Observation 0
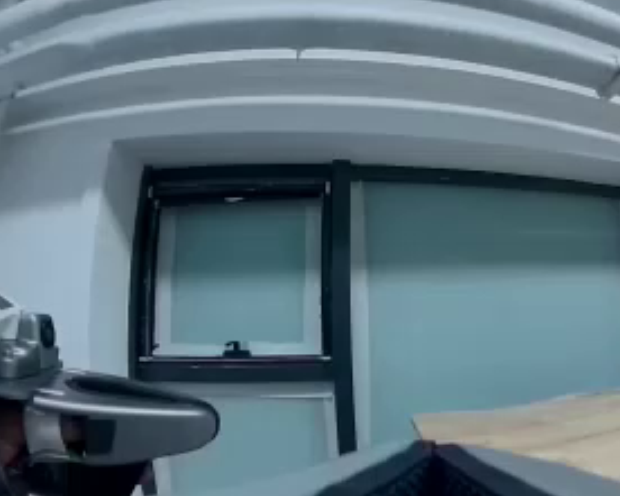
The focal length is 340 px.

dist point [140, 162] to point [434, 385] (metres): 1.71
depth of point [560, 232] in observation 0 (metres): 1.46
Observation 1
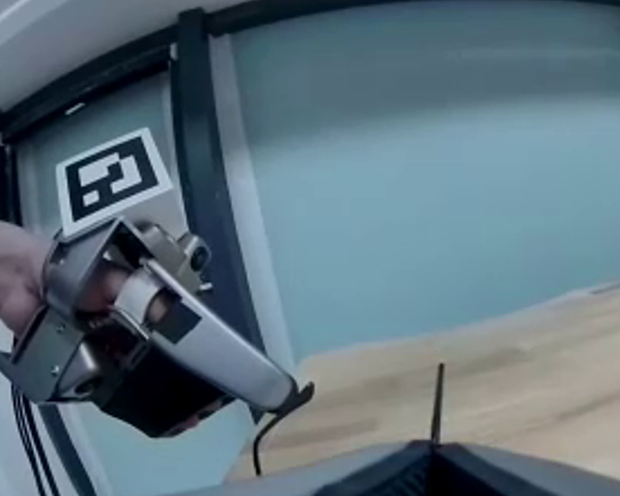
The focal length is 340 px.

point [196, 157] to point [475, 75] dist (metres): 0.91
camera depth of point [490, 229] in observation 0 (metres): 1.51
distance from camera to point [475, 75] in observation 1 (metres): 0.97
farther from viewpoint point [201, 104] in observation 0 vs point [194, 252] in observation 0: point [194, 252] in observation 0
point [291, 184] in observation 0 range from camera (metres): 1.59
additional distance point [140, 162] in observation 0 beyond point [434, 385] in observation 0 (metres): 0.25
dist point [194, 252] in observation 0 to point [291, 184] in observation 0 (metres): 0.55
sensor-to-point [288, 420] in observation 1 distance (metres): 0.42
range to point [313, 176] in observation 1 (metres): 1.07
